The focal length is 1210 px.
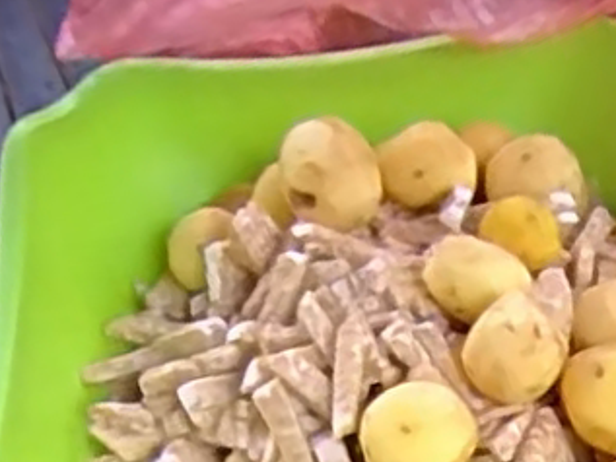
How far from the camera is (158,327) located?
1.527ft

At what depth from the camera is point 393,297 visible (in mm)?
395

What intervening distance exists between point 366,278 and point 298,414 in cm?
5.3

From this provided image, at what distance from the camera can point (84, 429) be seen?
42.2 cm

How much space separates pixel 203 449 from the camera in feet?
1.33

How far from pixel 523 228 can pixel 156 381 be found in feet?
0.45

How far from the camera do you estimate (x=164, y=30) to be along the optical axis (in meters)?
0.55

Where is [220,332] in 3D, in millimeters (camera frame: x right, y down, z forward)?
(-30, 35, 416)

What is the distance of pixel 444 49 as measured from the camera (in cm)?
51.0

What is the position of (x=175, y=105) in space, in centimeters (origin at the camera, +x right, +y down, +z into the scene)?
(-5.4, -5.1, 50.7)

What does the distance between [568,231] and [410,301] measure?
0.269ft

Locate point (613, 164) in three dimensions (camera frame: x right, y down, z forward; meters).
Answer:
(0.128, -0.028, 0.504)

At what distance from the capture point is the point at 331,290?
0.41 m

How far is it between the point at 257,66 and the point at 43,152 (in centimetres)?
9.7

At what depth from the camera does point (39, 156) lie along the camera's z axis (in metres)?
0.49

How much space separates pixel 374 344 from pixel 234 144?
164 mm

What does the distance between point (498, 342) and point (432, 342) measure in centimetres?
2.9

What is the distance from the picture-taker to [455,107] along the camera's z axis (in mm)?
518
